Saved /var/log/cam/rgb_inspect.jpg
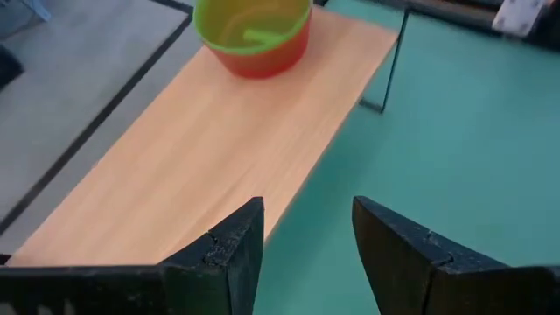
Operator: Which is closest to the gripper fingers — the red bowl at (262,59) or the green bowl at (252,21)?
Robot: The red bowl
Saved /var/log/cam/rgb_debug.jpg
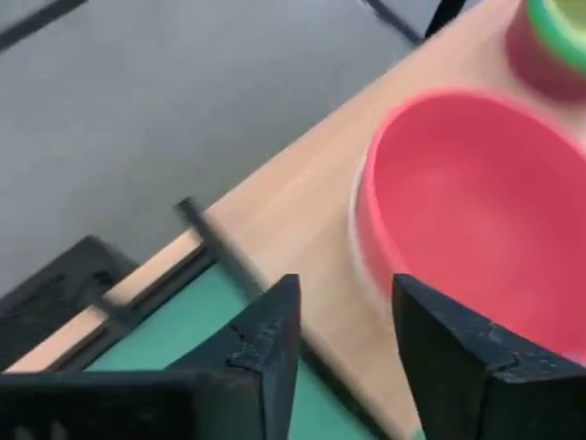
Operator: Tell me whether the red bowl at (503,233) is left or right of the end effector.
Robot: Right
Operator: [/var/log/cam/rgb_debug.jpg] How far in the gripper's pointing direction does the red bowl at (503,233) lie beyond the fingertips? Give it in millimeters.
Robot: 140 mm
